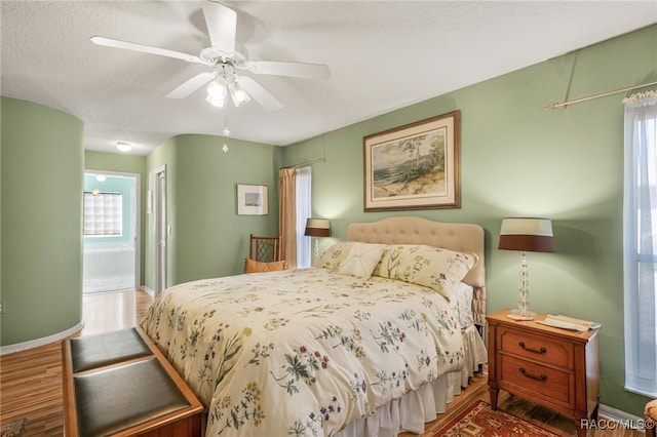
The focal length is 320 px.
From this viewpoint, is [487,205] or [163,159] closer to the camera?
[487,205]

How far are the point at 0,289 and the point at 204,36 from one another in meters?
3.38

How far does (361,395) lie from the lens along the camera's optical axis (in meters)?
1.62

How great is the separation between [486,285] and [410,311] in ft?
3.66

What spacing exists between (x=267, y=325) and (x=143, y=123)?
3.66 meters

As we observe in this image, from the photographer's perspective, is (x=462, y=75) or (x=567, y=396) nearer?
(x=567, y=396)

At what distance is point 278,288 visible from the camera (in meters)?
2.44

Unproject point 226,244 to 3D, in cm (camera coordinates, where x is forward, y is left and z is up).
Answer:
(481, 156, -40)

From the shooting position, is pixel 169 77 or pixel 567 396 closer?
pixel 567 396

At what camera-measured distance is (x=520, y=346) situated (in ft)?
6.88

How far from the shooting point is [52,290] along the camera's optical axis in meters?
3.58

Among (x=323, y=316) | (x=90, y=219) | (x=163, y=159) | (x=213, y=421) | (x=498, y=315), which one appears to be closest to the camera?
(x=213, y=421)

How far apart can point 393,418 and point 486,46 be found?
2581 millimetres

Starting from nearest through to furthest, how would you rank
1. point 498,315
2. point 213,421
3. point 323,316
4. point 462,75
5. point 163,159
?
point 213,421, point 323,316, point 498,315, point 462,75, point 163,159

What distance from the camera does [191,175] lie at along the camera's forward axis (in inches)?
181

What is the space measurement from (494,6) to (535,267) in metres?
1.87

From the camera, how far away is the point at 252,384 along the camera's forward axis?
136 cm

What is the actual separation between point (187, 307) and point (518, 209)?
262cm

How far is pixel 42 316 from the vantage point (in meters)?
3.47

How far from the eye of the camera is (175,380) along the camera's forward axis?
1.64 m

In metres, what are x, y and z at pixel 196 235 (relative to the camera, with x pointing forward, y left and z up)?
(4.59, 1.92, -0.25)

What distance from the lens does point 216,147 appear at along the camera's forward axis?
15.5 ft

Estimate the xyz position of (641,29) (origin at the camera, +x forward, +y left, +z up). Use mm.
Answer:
(2049, -2032, 1231)
